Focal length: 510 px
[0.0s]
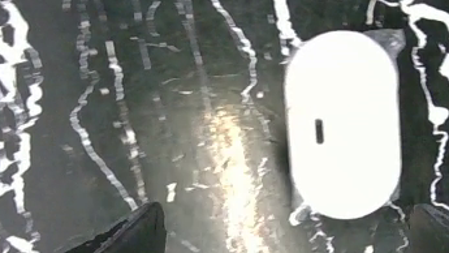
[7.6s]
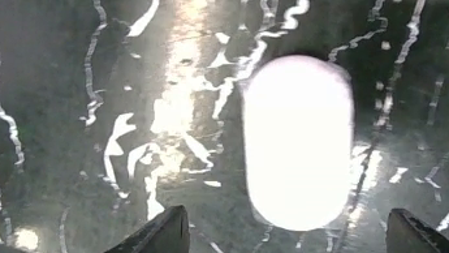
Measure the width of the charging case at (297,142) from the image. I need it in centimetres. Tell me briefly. I'd estimate 4.1 centimetres.
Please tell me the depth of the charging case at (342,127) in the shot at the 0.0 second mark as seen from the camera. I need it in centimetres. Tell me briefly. About 17.9 centimetres.
